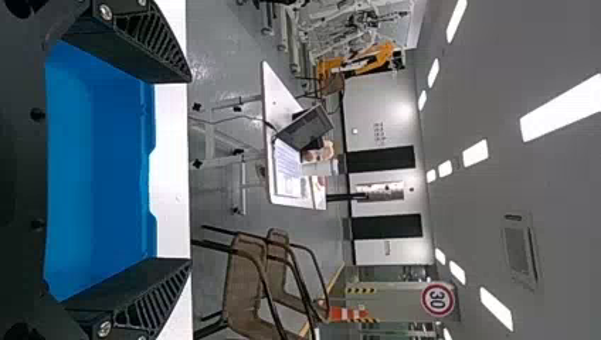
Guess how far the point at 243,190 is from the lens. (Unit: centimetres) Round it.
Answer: 243 cm.
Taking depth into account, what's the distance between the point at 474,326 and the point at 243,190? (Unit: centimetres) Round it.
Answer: 593 cm.
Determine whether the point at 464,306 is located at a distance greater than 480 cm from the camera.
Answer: Yes.
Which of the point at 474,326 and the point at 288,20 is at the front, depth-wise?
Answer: The point at 288,20.
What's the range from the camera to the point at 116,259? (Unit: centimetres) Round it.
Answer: 36 cm.
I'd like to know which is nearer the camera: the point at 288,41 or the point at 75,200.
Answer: The point at 75,200.
